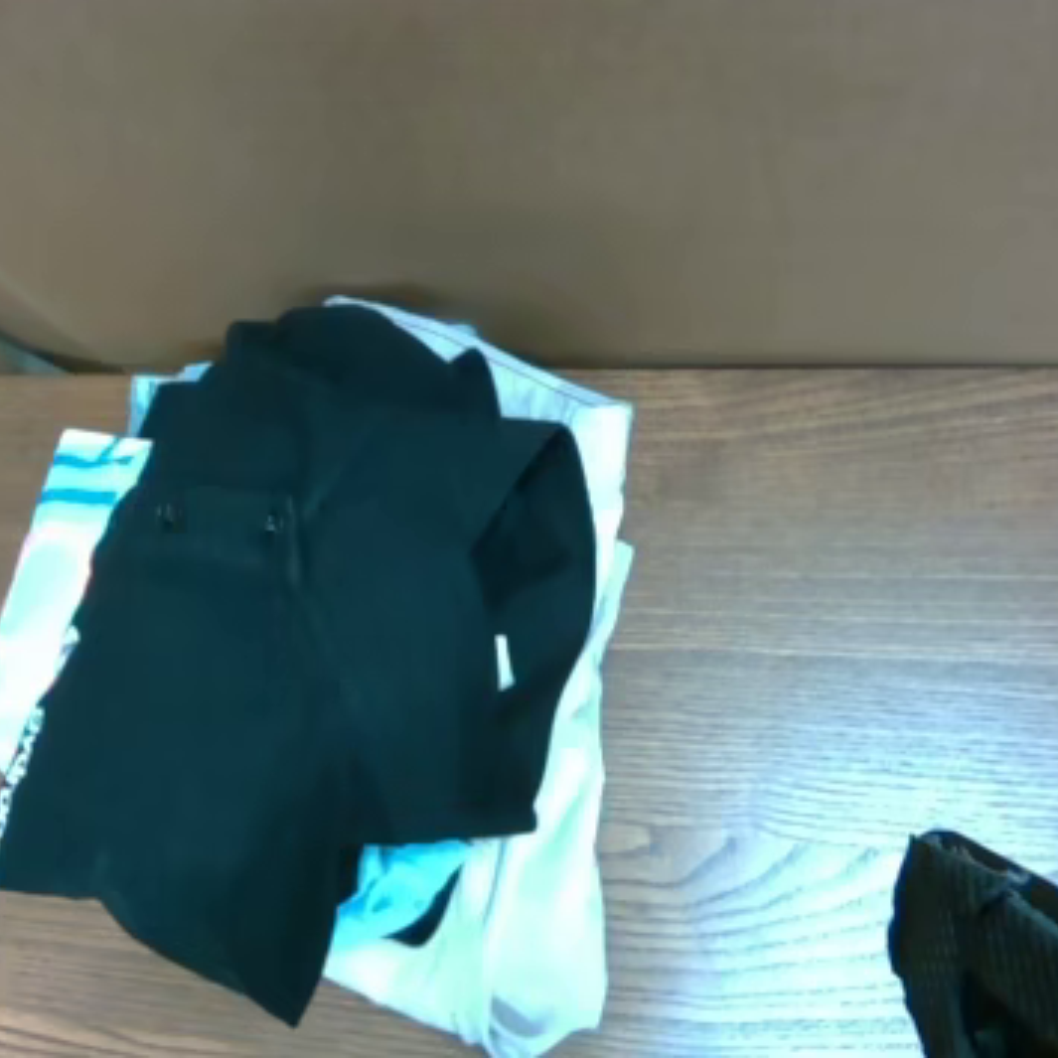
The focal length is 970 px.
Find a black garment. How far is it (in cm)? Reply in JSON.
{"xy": [353, 526], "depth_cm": 34.3}
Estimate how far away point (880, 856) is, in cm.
44.2
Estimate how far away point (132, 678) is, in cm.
34.3
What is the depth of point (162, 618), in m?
0.346
